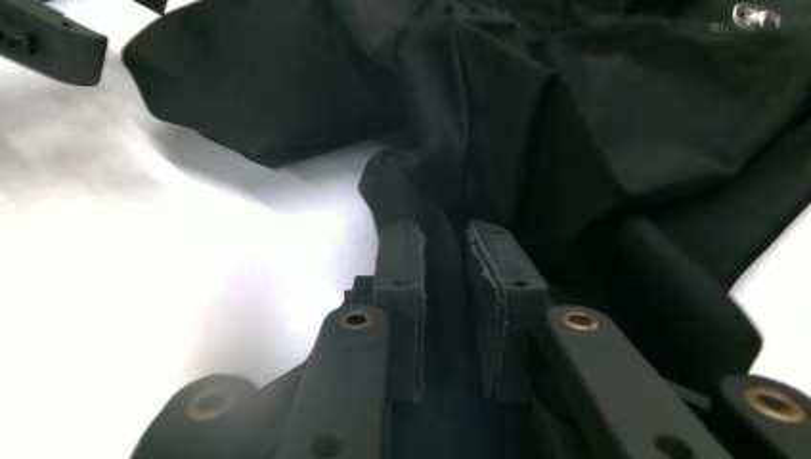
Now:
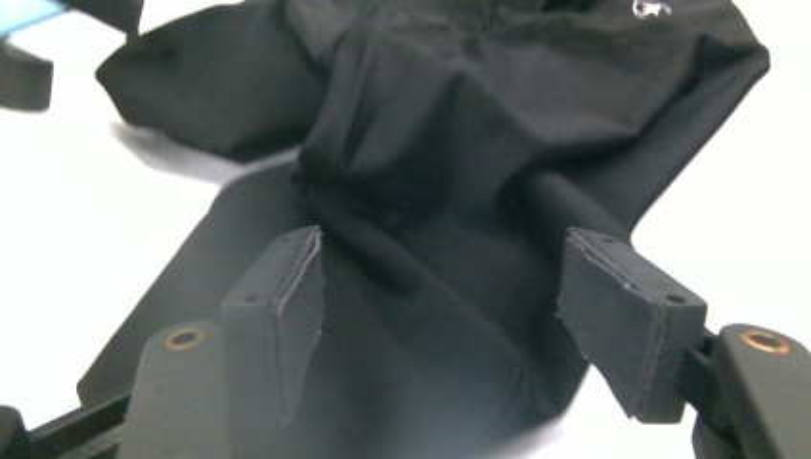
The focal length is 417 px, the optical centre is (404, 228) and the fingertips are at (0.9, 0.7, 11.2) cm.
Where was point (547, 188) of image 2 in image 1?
[632, 231]
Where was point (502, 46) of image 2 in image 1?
[575, 53]
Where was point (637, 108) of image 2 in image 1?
[738, 141]
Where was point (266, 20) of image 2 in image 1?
[310, 4]
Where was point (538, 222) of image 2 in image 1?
[616, 272]
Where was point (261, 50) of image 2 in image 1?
[303, 40]
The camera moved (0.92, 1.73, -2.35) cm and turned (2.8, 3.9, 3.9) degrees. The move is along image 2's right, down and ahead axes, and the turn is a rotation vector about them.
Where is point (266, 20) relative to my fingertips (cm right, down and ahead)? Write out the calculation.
Same point in image 1: (310, 4)
Lens distortion: small, but the parallax is too slight for a reliable depth
Depth by eye ~ 18.0 cm
Right of the camera = (x - centre x) * depth / focal length = (266 - 404) * 18.0 / 417 = -6.0 cm
Down from the camera = (y - centre y) * depth / focal length = (20 - 228) * 18.0 / 417 = -9.0 cm
Offset = (right, down, depth) - fingertips = (-6.0, -9.0, 18.0) - (0.9, 0.7, 11.2) = (-6.9, -9.7, 6.8) cm
Between the fingers? no
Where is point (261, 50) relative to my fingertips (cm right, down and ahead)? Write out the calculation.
Same point in image 1: (303, 40)
Lens distortion: small
Without the rotation = (303, 40) rotated by (-2.8, -3.9, -3.9) degrees = (263, 69)
Shift in y = 69 - 50 = 19 px
Pixels from centre = 69 - 228 = -159 px
Depth = (focal length * move down - pixels from centre * move ahead) / shift = (417 * 1.73 - (-159) * (-2.35)) / 19 = (721.41 - 373.65) / 19 = 347.76 / 19 = 18.3 cm
Right of the camera ~ -6.4 cm
Down from the camera ~ -7.9 cm
Offset = (right, down, depth) - fingertips = (-6.4, -7.9, 18.3) - (0.9, 0.7, 11.2) = (-7.3, -8.6, 7.1) cm
Between the fingers? no
